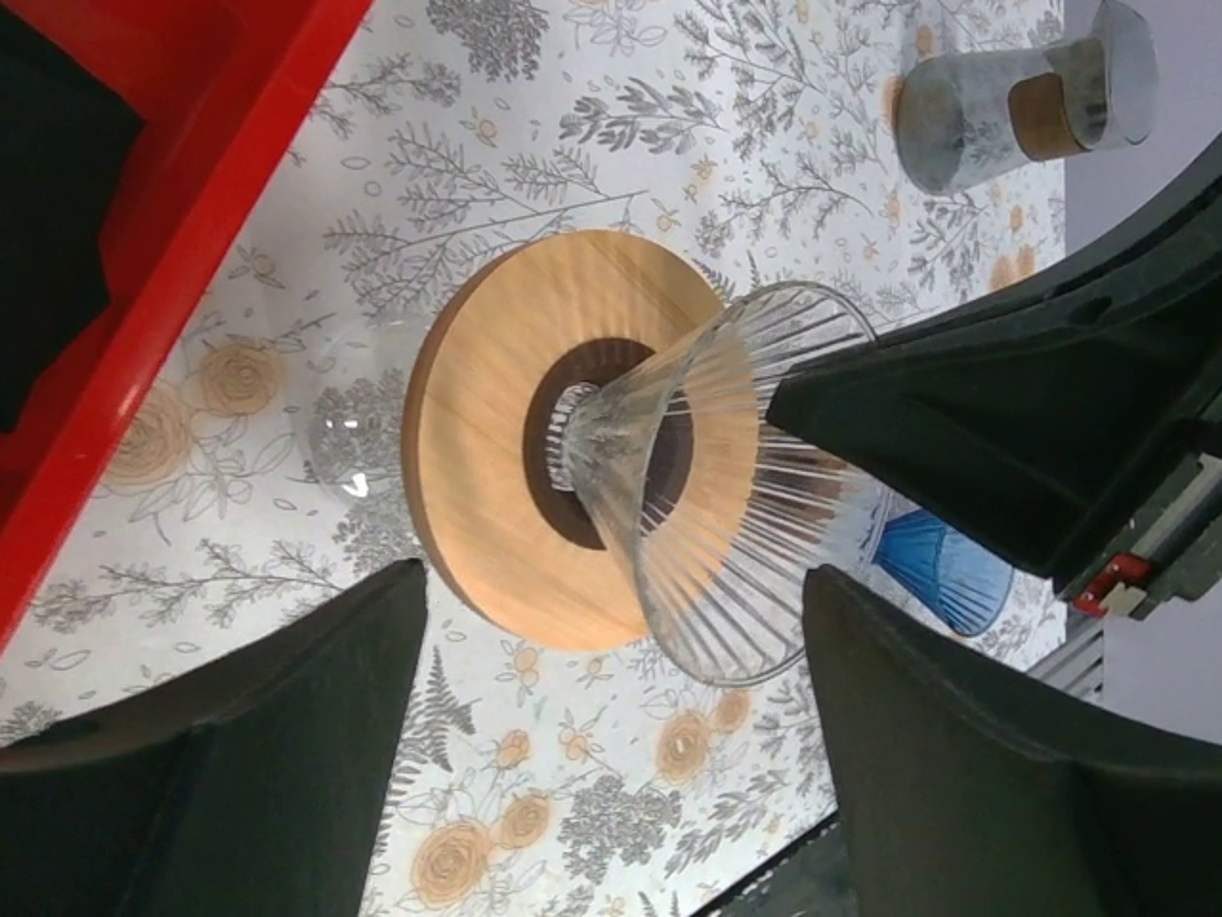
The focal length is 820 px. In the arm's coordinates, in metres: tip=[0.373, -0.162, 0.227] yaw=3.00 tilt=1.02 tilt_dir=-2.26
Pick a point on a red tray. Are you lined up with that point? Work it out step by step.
Red tray: pixel (214, 65)
Where the gripper would land if lowered vertically: (435, 530)
Error right in the picture ≈ -0.016 m
Error up in the picture ≈ 0.151 m
Picture right, in the arm's axes = (cos(yaw), sin(yaw)) = (cos(3.00), sin(3.00)) = (-0.990, 0.141)
Picture up, in the arm's axes = (-sin(yaw), cos(yaw)) = (-0.141, -0.990)
Move = error right × picture right + error up × picture up = -0.016 × (-0.990, 0.141) + 0.151 × (-0.141, -0.990) = (-0.005, -0.152) m
Target = tip + move = (0.373, -0.162) + (-0.005, -0.152) = (0.368, -0.314) m
Distance to move = √((-0.005)² + (-0.152)²) = 0.152 m
Lined up (within 0.02 m)? 0.152 ≥ 0.02, so no
